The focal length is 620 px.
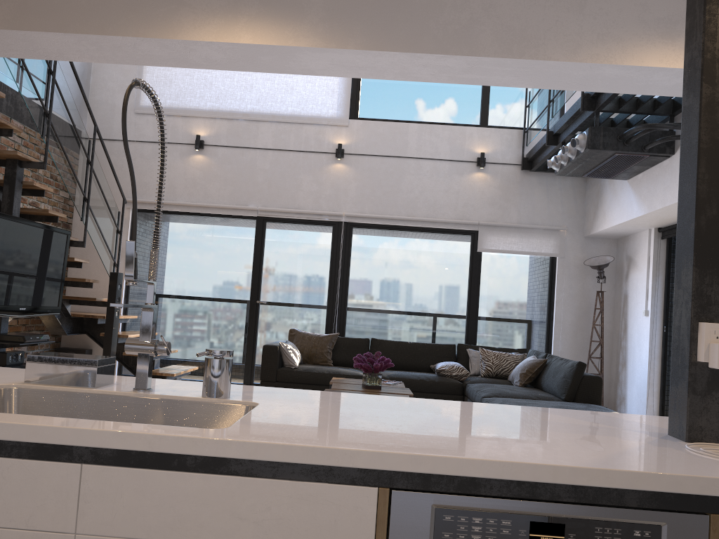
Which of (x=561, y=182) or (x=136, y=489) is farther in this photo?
(x=561, y=182)

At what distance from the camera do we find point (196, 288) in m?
7.57

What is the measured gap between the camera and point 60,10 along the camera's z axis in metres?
3.04

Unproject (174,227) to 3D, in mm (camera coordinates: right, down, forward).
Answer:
(-2265, -629, 7623)

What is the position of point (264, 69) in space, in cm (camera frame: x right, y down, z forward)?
(-51, -112, 331)

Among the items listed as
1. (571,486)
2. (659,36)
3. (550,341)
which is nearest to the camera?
(571,486)

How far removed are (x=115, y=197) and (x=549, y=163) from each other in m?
5.07

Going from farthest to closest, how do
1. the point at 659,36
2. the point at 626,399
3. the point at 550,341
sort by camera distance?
the point at 550,341, the point at 626,399, the point at 659,36

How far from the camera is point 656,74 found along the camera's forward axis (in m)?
3.03

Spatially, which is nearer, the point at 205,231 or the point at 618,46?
the point at 618,46

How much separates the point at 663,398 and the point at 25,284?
6028 millimetres

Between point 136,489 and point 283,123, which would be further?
point 283,123

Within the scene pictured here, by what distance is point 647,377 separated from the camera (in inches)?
249

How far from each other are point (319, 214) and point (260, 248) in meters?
0.83

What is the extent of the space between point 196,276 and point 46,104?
2919mm

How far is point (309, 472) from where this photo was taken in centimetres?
119

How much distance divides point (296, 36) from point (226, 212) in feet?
15.5

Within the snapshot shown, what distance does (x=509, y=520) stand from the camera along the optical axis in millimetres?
1182

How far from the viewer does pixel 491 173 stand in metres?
7.48

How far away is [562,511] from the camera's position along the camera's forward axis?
3.86 feet

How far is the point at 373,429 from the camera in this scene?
1396 mm

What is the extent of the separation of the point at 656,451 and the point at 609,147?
4370 millimetres

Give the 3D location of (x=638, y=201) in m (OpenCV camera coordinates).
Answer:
(2.63, -0.74, 5.87)
